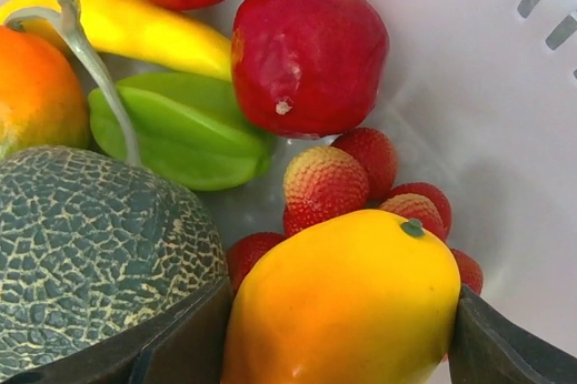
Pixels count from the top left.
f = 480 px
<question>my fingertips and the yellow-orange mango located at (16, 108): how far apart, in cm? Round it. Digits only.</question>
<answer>18</answer>
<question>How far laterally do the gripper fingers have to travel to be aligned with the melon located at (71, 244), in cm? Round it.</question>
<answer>left by 9</answer>
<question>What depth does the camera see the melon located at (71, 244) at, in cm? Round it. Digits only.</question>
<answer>17</answer>
